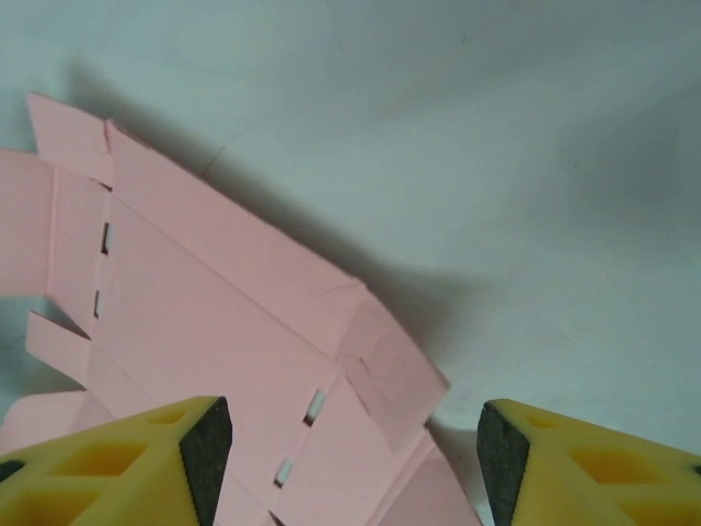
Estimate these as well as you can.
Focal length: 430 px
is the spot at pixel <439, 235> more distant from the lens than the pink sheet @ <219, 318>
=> no
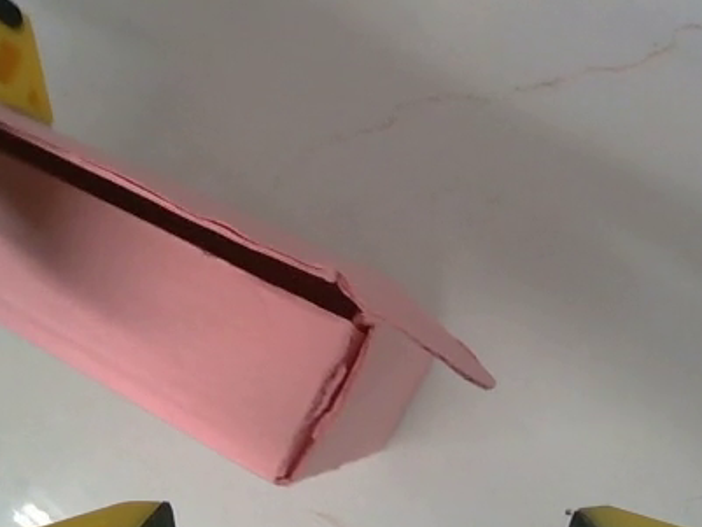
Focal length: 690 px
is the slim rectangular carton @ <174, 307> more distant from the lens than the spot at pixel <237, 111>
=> no
